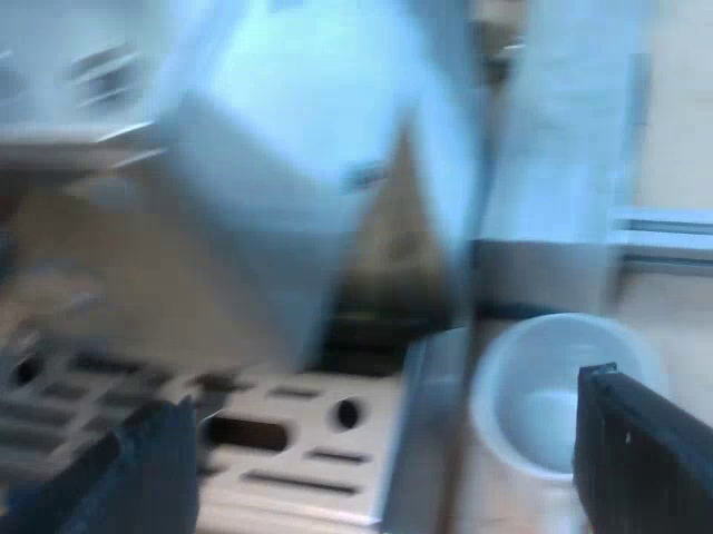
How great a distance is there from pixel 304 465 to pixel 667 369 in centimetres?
21.7

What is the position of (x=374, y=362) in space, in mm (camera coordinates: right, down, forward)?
(5, 47, 385)

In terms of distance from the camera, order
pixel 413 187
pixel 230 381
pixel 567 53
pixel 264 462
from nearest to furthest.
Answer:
pixel 413 187 → pixel 264 462 → pixel 230 381 → pixel 567 53

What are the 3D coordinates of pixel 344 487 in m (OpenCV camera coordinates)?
(-0.011, 0.106, 0.348)

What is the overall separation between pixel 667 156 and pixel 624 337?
21.2cm

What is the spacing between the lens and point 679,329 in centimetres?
41.1

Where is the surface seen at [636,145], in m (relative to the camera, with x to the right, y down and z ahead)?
(0.192, -0.096, 0.488)

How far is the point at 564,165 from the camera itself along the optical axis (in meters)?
0.394

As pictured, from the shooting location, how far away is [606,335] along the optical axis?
0.321 metres

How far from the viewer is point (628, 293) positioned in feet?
1.413

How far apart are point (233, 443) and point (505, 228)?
194mm

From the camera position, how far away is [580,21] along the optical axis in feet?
1.489

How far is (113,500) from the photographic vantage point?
7.9 centimetres

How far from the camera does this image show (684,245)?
0.407 metres

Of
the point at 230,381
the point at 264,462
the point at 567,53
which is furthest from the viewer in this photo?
the point at 567,53

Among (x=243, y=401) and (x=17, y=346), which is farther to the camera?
(x=17, y=346)

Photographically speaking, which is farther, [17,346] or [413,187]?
[17,346]

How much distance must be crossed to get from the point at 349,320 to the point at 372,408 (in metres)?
0.058

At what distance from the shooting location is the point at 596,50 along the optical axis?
0.436 meters

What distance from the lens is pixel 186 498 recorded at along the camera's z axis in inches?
4.08

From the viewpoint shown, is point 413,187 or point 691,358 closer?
point 413,187

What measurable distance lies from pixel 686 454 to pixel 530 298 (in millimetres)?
342

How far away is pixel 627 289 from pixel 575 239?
0.089m
